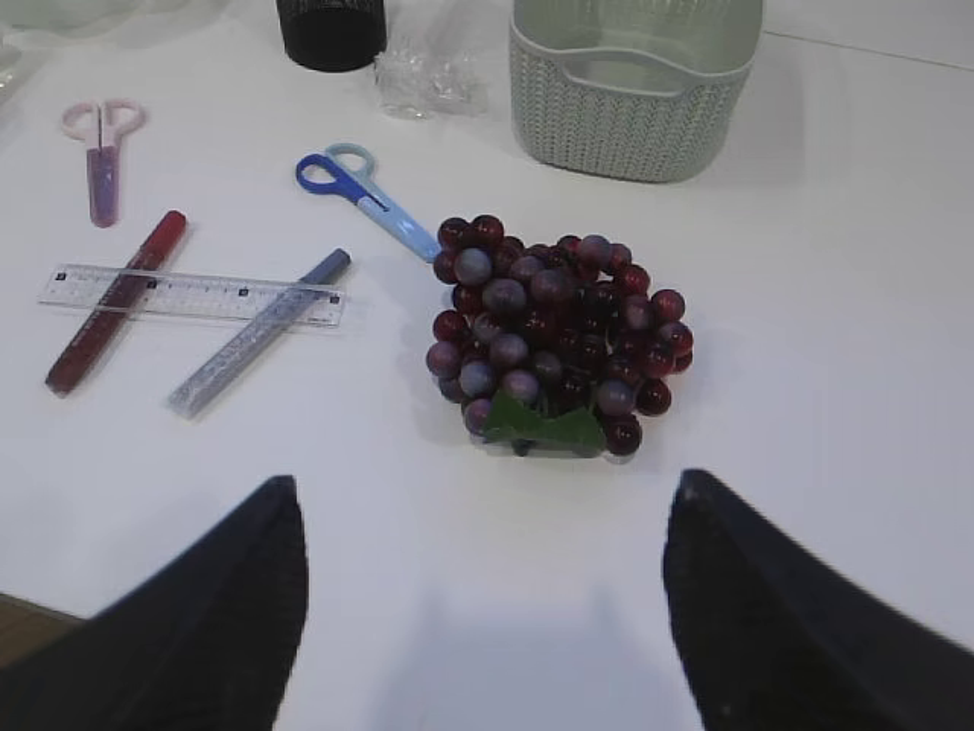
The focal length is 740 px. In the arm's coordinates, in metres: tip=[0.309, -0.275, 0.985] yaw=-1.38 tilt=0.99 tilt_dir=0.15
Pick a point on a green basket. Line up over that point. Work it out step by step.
Green basket: pixel (632, 76)
Where the gripper would land: (438, 689)
Gap right in the picture ≈ 0.110 m
Gap up in the picture ≈ 0.330 m
Picture right, in the arm's axes = (cos(yaw), sin(yaw)) = (cos(-1.38), sin(-1.38)) = (0.190, -0.982)
Picture up, in the arm's axes = (-sin(yaw), cos(yaw)) = (0.982, 0.190)
Move = gap right × picture right + gap up × picture up = 0.110 × (0.190, -0.982) + 0.330 × (0.982, 0.190) = (0.345, -0.045) m
New position = tip + move = (0.309, -0.275) + (0.345, -0.045) = (0.654, -0.320) m
Distance to move = √(0.345² + (-0.045)²) = 0.348 m
Lined up already (within 0.02 m)? 0.348 ≥ 0.02, so no
